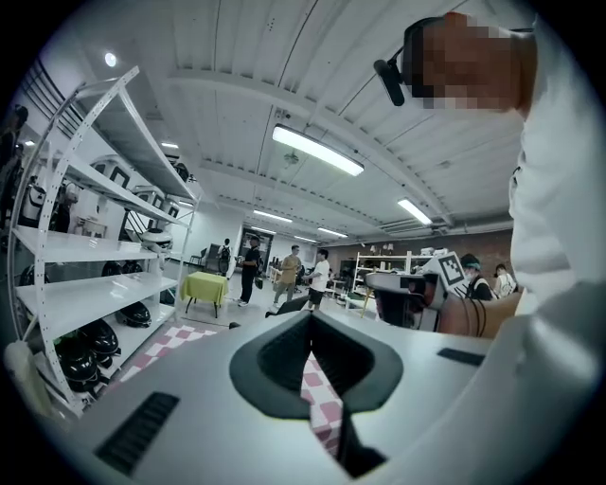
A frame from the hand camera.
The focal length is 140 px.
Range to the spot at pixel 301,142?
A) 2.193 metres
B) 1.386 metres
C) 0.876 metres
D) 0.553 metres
B
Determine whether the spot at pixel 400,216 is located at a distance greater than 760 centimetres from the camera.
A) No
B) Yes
A
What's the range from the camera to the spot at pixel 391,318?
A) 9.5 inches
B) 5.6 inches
A
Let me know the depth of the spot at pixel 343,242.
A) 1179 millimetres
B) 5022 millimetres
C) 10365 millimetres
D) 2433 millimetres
B
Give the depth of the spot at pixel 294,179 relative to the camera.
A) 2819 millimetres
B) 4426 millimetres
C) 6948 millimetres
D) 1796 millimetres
A
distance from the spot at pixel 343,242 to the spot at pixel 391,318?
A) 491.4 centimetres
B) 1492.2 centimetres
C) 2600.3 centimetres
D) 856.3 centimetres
A
